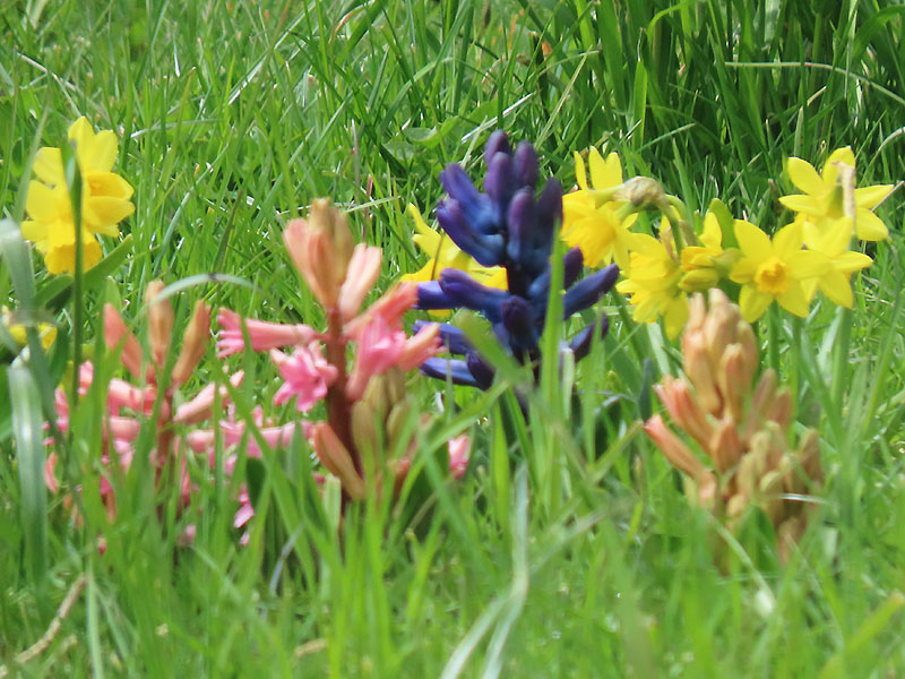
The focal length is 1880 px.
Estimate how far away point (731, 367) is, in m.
0.721
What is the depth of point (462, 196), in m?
0.825
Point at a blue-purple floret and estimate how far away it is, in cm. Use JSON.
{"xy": [513, 249], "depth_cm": 81.1}
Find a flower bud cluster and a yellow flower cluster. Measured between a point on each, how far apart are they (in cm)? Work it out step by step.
Flower bud cluster: at (735, 427), depth ≈ 73.1 cm
Yellow flower cluster: at (707, 254), depth ≈ 83.2 cm
Difference in the image plane ≈ 7.2 cm
Depth difference = 83.2 - 73.1 = 10.1 cm
Distance = sqrt(difference in the image plane^2 + depth difference^2) = sqrt(7.2^2 + 10.1^2) = 12.4 cm
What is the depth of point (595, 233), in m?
0.858
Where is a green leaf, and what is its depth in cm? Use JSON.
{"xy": [31, 470], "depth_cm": 70.9}
